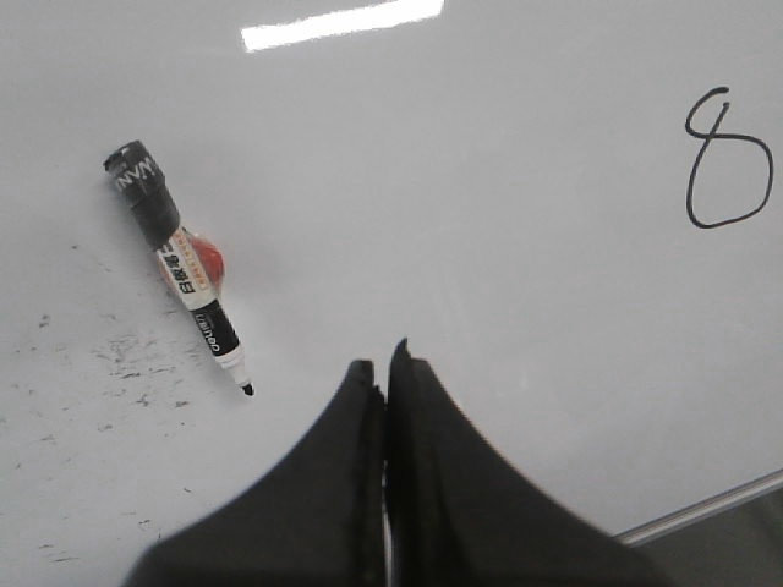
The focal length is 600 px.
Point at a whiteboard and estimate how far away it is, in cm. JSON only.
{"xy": [458, 180], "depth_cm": 33.5}
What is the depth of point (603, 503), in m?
0.43
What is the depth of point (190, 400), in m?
0.34
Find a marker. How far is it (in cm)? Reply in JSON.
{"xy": [135, 170], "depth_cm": 26.4}
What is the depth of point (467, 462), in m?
0.08
